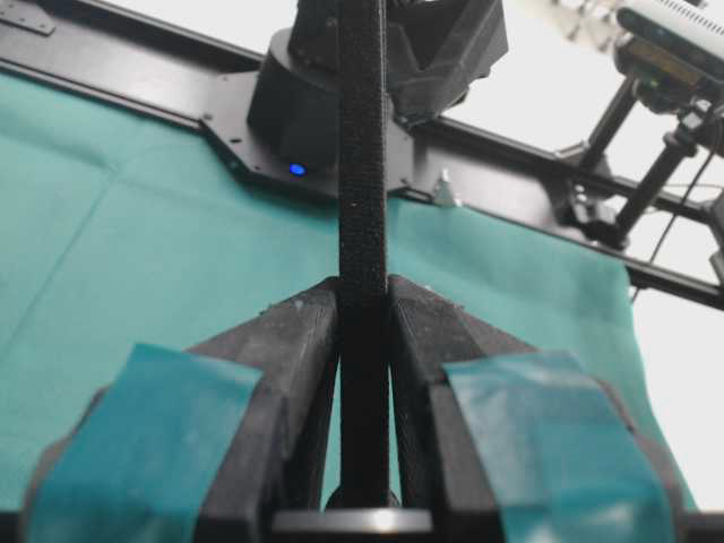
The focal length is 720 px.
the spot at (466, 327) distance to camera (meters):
0.11
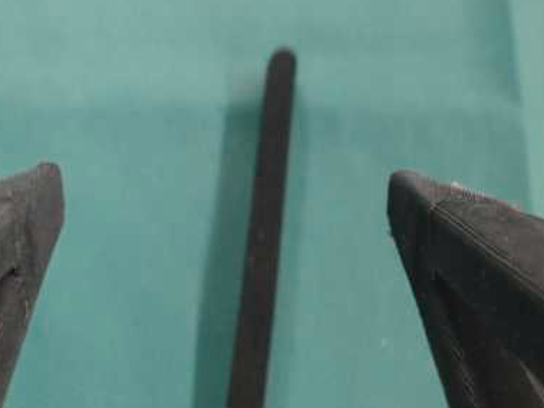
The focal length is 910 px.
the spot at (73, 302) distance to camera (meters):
0.30
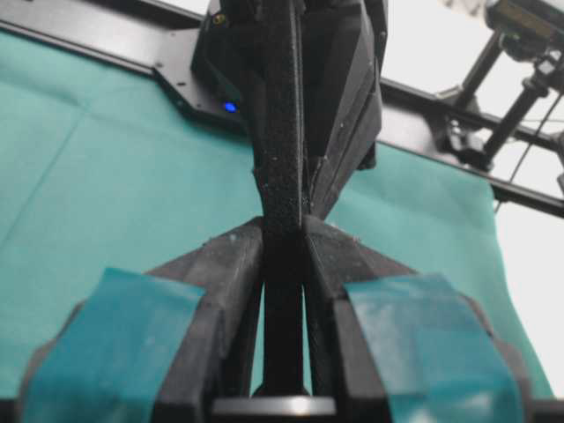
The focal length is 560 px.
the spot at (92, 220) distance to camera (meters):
0.46
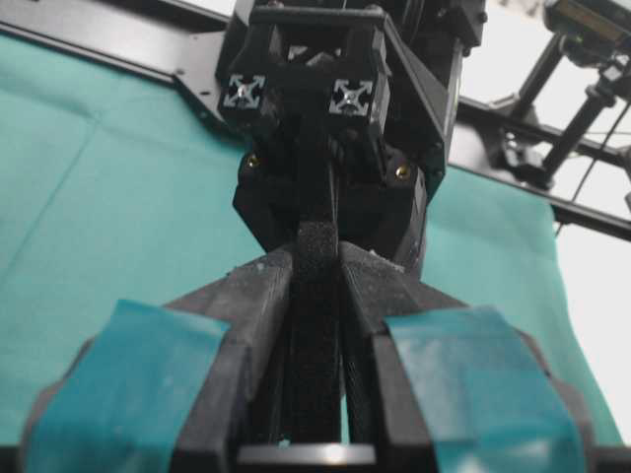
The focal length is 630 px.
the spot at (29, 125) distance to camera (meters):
0.53
